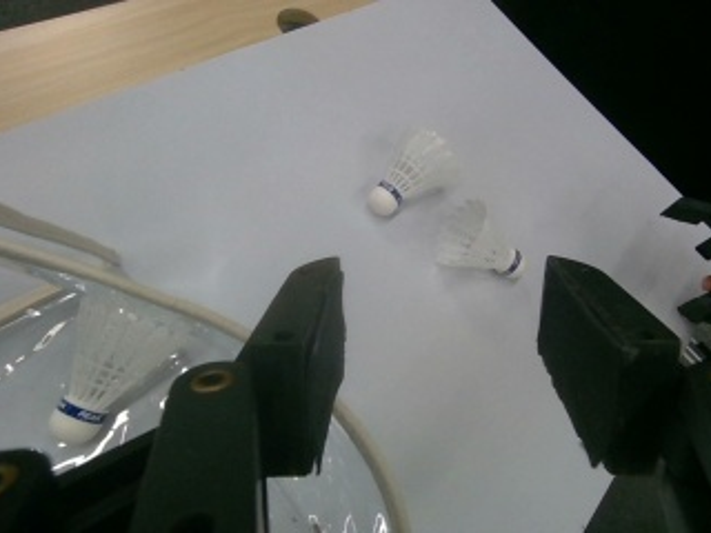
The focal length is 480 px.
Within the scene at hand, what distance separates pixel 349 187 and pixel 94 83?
0.219m

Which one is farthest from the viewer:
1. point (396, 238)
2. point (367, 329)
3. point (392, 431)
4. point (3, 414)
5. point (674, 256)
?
point (674, 256)

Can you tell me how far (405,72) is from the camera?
0.495m

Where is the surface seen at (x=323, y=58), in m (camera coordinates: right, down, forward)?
(-0.030, -0.200, 0.466)

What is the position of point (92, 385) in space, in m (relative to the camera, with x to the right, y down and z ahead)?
(-0.158, 0.072, 0.303)

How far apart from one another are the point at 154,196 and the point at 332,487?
0.792 ft

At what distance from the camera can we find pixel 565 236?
0.474 metres

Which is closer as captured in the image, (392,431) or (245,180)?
(392,431)

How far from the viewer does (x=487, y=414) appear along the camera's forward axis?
14.77 inches

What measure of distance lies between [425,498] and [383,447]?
0.153ft

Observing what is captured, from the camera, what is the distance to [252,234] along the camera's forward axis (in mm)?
376

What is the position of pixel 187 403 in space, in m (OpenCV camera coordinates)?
(-0.023, 0.019, 0.069)

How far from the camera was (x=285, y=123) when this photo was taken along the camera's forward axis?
42.5cm

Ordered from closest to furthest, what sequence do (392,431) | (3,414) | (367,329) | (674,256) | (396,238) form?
(3,414)
(392,431)
(367,329)
(396,238)
(674,256)

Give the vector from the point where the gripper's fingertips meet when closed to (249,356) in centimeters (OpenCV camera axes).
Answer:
(-3.5, 0.6, -3.7)

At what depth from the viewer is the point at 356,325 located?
373 millimetres

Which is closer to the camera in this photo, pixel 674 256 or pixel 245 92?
pixel 245 92

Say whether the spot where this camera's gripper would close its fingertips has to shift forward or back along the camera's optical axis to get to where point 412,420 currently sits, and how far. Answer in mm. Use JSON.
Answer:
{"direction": "forward", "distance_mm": 244}

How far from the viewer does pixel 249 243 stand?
1.222ft

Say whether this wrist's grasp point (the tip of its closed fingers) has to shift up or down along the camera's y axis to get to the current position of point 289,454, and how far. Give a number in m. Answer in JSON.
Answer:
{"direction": "down", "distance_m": 0.021}

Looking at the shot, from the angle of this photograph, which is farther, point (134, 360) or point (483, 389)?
point (483, 389)

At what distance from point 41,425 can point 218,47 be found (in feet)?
1.140

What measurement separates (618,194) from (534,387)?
26.7 centimetres

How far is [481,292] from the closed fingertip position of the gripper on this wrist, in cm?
31.9

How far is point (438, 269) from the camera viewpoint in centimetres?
41.5

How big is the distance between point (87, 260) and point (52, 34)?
0.215m

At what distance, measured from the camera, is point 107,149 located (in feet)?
1.204
